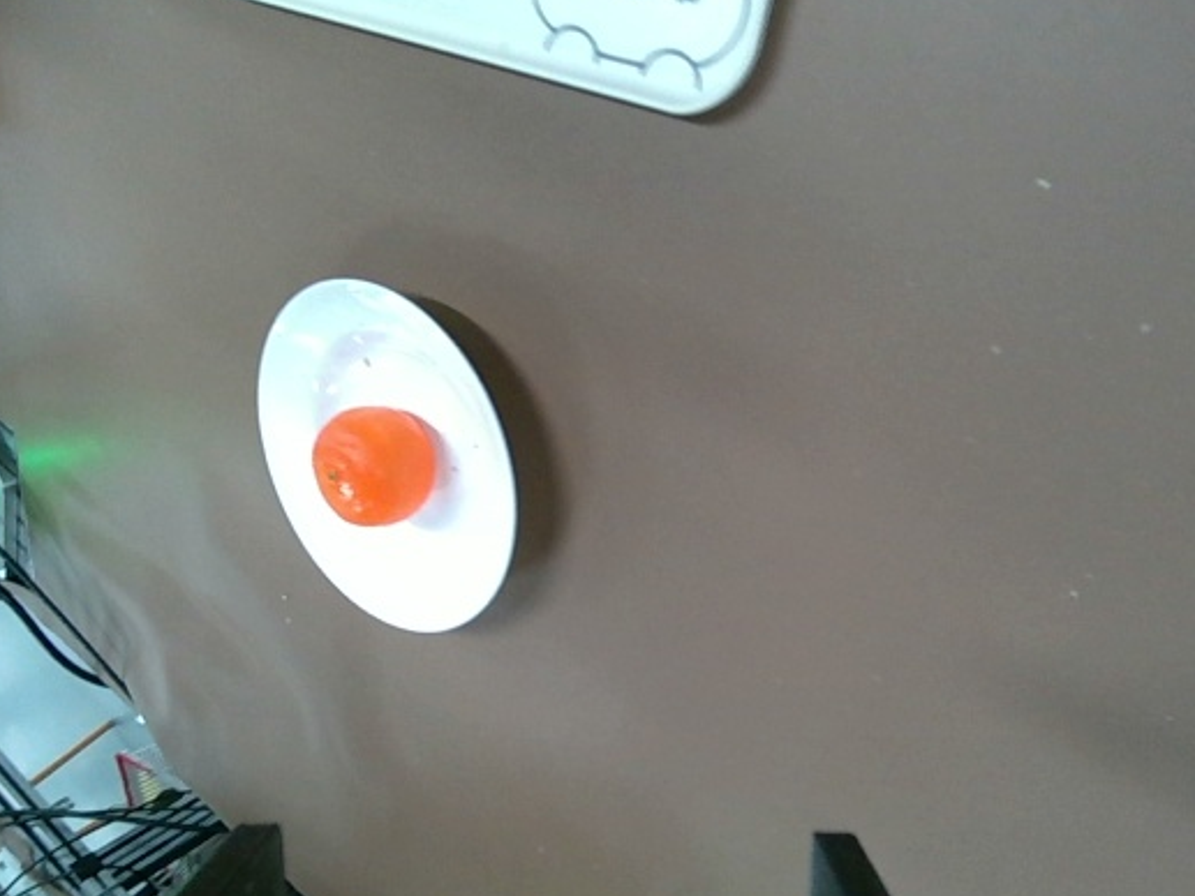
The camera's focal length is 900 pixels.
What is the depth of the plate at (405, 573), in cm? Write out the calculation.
True size ~ 22.0 cm
Edge pixels: (305, 291), (469, 620)
Size in pixels = sqrt((469 - 305)**2 + (620 - 291)**2) = 368 px
Depth = focal length * true size / size in pixels = 900 * 22.0 / 368 = 53.8 cm
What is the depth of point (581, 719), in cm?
56.9
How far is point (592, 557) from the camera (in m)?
0.517
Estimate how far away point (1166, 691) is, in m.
0.362
